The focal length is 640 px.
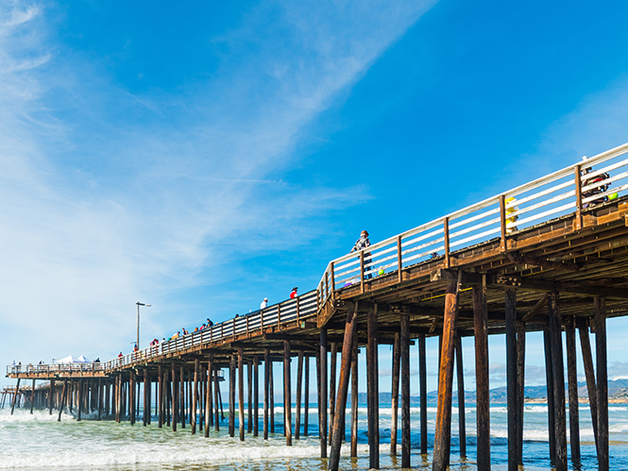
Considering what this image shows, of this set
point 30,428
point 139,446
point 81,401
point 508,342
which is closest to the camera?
point 508,342

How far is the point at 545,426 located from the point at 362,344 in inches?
1397

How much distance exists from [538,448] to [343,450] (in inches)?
393

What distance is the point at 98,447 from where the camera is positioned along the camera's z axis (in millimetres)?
28164

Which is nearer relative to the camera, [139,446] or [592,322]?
[592,322]

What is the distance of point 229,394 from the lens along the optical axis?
3398 cm

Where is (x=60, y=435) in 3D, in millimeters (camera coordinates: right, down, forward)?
(-14973, 11904, 35955)

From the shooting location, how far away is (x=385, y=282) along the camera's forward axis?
56.5 ft

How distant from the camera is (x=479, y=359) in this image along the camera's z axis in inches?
555

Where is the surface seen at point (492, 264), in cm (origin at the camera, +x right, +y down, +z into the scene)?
(359, 61, 1450)

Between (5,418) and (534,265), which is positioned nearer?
(534,265)

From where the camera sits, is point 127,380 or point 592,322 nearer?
point 592,322

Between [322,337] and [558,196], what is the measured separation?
36.6 ft

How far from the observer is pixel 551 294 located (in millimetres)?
16402

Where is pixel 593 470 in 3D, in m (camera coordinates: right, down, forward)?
(7.87, 6.86, 20.85)

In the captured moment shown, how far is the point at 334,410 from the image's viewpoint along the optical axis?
20.4 metres

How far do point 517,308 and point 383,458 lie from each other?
7521 millimetres

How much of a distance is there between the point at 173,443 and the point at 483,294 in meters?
20.3

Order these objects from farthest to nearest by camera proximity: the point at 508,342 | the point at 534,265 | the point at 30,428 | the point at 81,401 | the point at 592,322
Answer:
the point at 81,401 > the point at 30,428 > the point at 592,322 > the point at 508,342 > the point at 534,265

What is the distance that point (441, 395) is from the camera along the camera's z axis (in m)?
14.3

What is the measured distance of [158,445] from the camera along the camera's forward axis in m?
29.1

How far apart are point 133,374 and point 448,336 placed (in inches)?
1485

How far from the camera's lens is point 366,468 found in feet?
65.6
